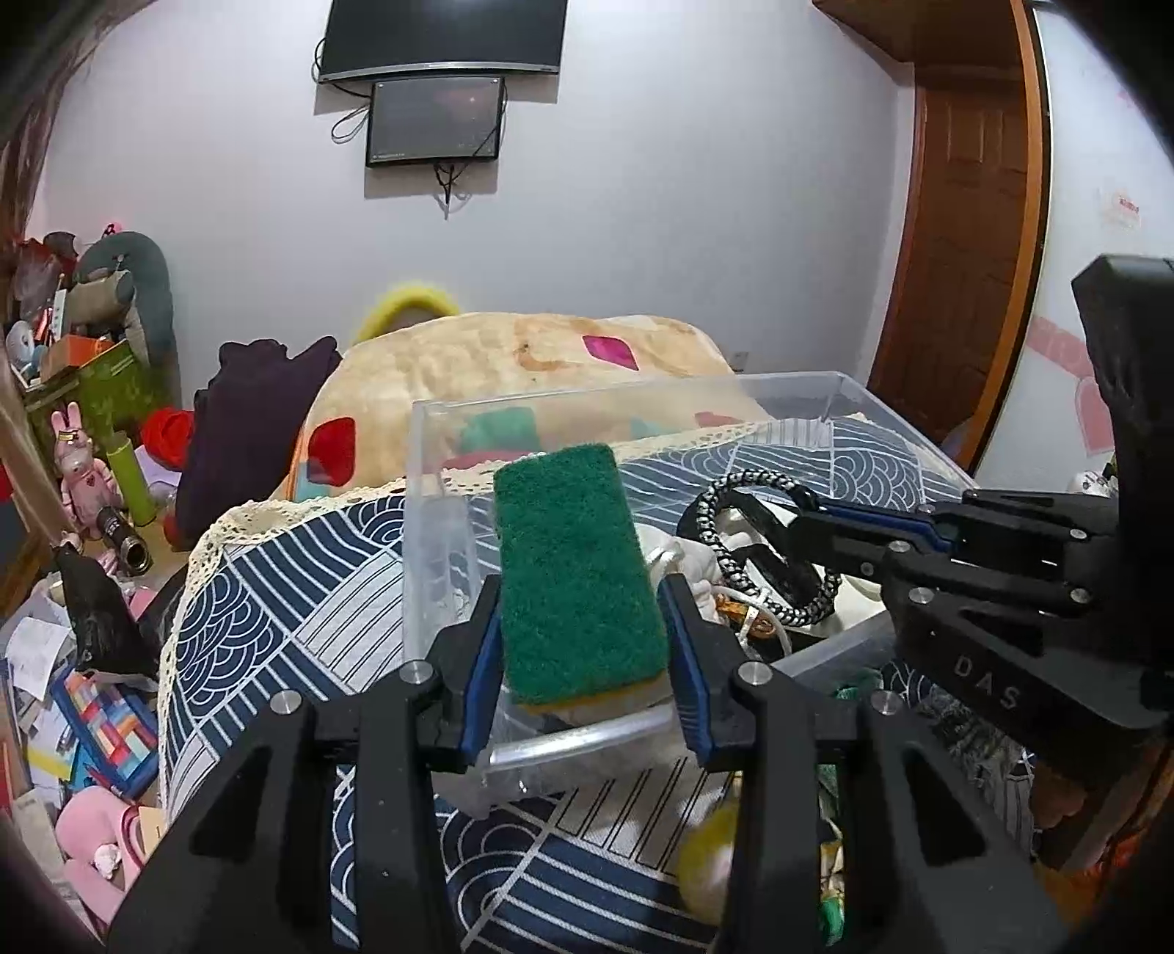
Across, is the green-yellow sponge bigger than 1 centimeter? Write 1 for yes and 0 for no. 1
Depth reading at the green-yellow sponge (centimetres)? 10 centimeters.
